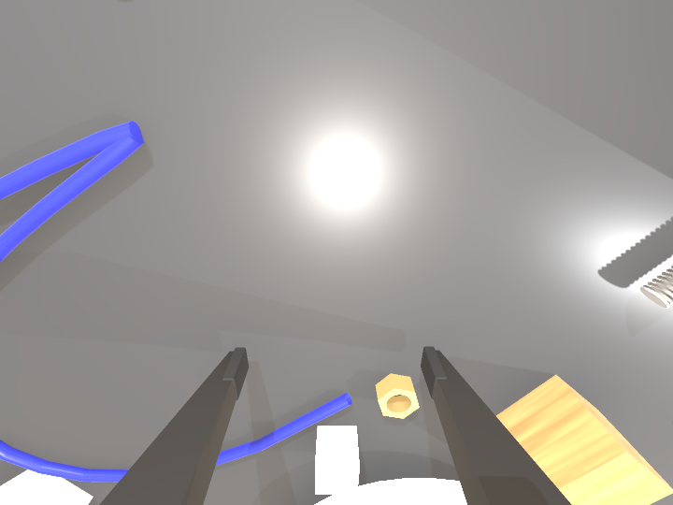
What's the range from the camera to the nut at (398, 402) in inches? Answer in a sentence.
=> Along the camera's viewing axis, the nut at (398, 402) is 6.3 inches out.
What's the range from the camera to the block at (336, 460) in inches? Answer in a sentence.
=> Along the camera's viewing axis, the block at (336, 460) is 6.0 inches out.
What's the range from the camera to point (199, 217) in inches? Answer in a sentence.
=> Along the camera's viewing axis, point (199, 217) is 4.9 inches out.
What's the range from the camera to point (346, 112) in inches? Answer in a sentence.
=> Along the camera's viewing axis, point (346, 112) is 4.3 inches out.
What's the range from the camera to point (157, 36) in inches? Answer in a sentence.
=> Along the camera's viewing axis, point (157, 36) is 3.9 inches out.
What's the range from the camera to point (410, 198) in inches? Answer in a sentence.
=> Along the camera's viewing axis, point (410, 198) is 4.8 inches out.
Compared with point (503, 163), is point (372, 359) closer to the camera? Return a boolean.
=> False
